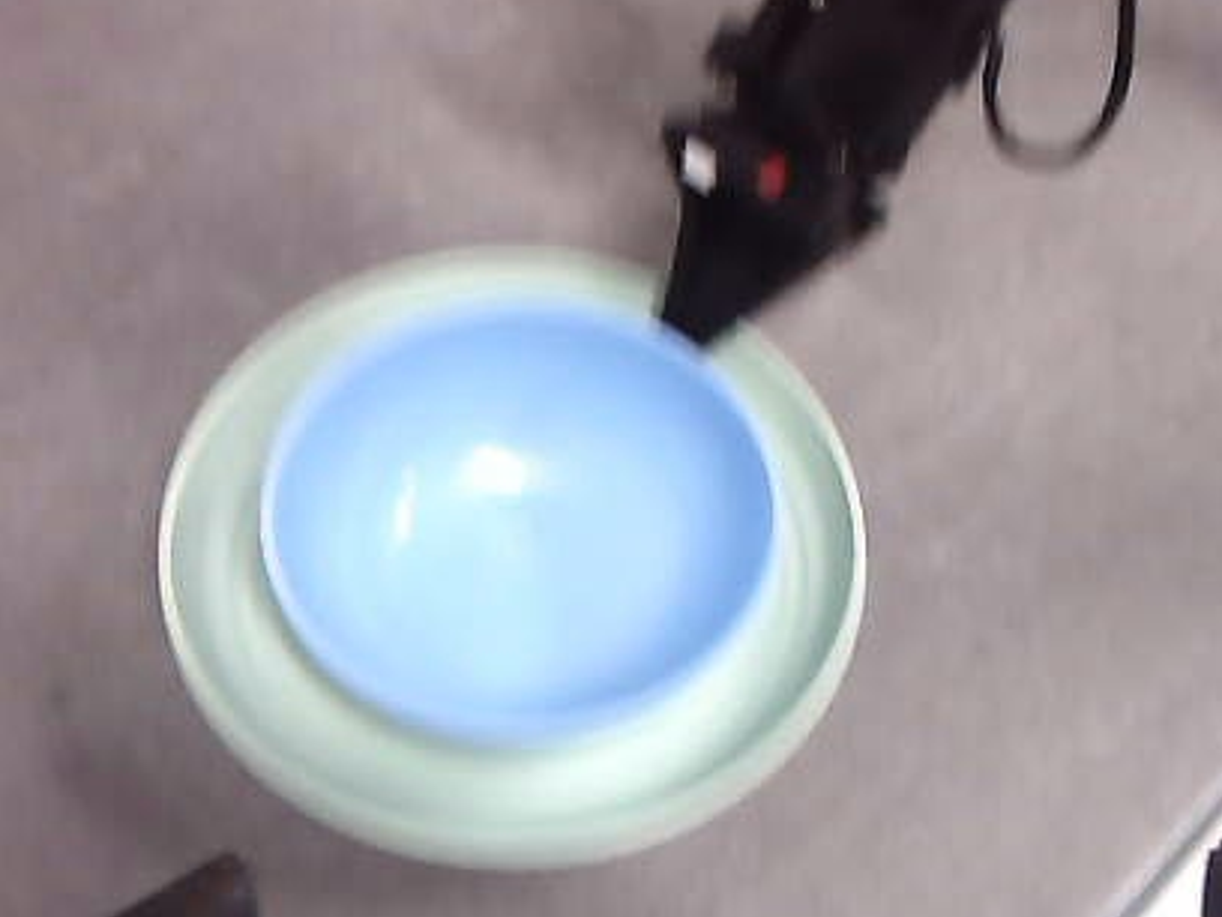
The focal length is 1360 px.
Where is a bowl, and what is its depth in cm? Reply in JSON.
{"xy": [519, 513], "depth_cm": 42.6}
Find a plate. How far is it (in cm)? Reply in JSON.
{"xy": [298, 741], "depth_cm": 37.1}
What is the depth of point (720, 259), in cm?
43.6
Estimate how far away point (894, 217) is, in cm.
53.3
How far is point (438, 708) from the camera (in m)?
0.372
